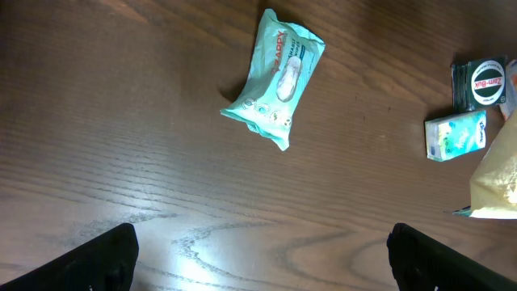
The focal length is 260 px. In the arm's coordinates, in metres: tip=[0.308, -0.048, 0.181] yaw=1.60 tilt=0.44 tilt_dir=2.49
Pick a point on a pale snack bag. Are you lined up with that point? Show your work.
Pale snack bag: at (289, 48)
Going straight down, the gripper lands at: (207, 157)
Offset right in the picture ≈ 0.076 m
Offset up in the picture ≈ 0.109 m
Picture right, in the arm's axes = (cos(yaw), sin(yaw)) = (cos(1.60), sin(1.60)) = (-0.029, 1.000)
Picture up, in the arm's axes = (-sin(yaw), cos(yaw)) = (-1.000, -0.029)
Move = offset right × picture right + offset up × picture up = 0.076 × (-0.029, 1.000) + 0.109 × (-1.000, -0.029) = (-0.111, 0.073) m
New position = tip + move = (0.308, -0.048) + (-0.111, 0.073) = (0.197, 0.025) m
Length of the move = √((-0.111)² + 0.073²) = 0.133 m
Lined up (within 0.02 m)? 0.133 ≥ 0.02, so no
